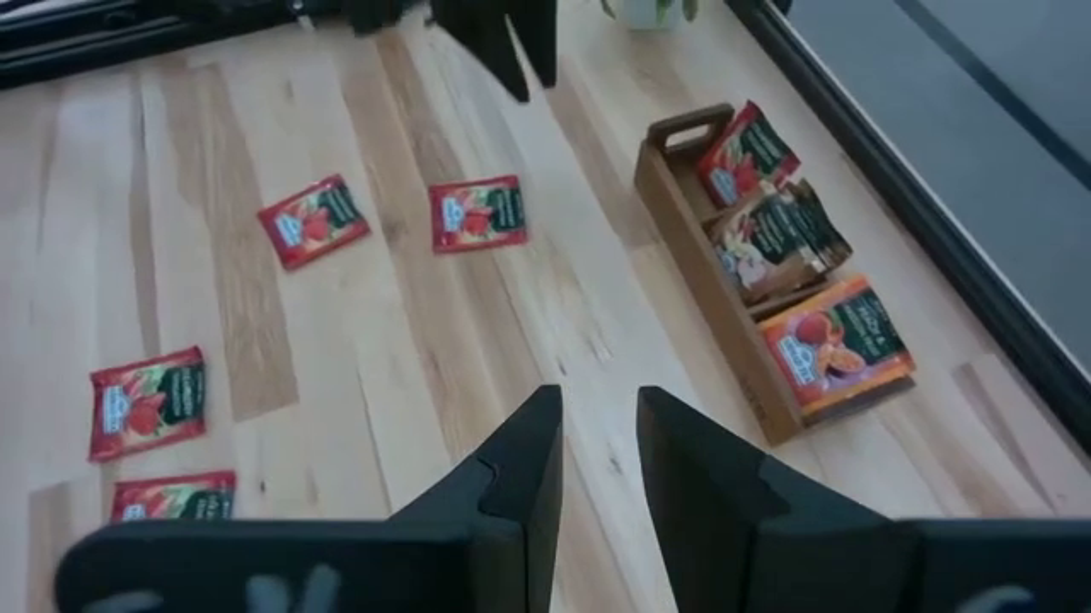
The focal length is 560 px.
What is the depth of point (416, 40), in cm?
55.1
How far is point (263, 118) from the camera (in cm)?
50.3
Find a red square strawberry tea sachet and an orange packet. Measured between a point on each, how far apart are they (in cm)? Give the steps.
Red square strawberry tea sachet: pixel (479, 220), depth ≈ 45.1 cm
Orange packet: pixel (836, 343), depth ≈ 34.3 cm
Difference across the image ≈ 25.2 cm
Depth difference = 45.1 - 34.3 = 10.8 cm
Total distance = √(difference across the image² + depth difference²) = √(25.2² + 10.8²) = 27.4 cm
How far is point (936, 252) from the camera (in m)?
0.435
